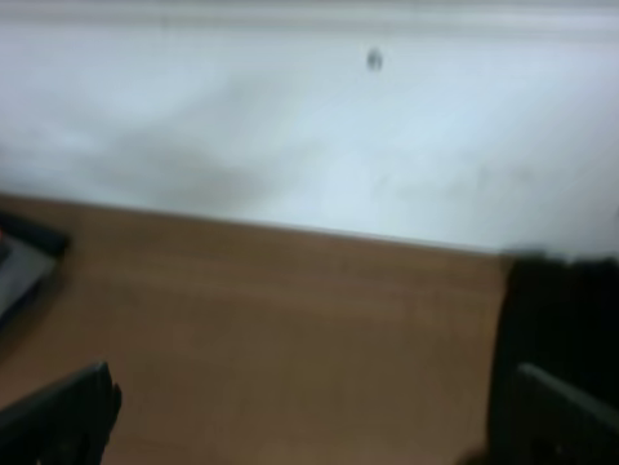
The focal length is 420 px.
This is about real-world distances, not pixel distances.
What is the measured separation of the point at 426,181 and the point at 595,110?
0.686ft

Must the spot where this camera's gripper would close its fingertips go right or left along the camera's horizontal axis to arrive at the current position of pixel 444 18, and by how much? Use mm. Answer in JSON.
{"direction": "right", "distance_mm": 131}

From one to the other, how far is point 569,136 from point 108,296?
69.7 cm

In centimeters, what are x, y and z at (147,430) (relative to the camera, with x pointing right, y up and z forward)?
(-21.8, -26.7, 56.1)

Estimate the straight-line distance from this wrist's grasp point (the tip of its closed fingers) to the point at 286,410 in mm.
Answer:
515

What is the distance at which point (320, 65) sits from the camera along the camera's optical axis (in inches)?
18.42

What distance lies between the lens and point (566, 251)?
0.65 m

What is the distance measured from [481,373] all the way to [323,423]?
0.23 metres

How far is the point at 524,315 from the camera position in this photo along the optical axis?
603 millimetres

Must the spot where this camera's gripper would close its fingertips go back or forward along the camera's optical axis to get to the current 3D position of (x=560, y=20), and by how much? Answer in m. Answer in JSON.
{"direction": "forward", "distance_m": 0.287}

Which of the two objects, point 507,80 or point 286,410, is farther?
point 286,410

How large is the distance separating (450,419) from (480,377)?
73mm

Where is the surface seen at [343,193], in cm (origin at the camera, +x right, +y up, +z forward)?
(5.2, 6.0, 64.1)

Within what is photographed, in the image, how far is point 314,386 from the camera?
582mm

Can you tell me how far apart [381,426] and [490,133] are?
395mm

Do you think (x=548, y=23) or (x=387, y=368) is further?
(x=387, y=368)

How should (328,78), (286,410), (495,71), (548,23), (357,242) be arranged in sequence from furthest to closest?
(357,242) → (286,410) → (328,78) → (495,71) → (548,23)

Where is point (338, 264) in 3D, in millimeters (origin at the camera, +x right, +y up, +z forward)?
(48, -52, 695)

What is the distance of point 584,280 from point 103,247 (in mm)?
791

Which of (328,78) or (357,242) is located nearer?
(328,78)

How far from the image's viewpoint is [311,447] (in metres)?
0.54

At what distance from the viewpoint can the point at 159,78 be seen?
527mm

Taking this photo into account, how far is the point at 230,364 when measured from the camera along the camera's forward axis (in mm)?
606

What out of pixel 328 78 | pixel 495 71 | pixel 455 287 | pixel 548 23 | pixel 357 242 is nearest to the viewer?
pixel 548 23

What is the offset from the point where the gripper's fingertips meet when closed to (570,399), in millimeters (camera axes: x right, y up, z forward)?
(46, 5, -22)

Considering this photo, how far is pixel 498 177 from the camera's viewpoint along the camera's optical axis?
1.816 ft

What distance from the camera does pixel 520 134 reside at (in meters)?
0.49
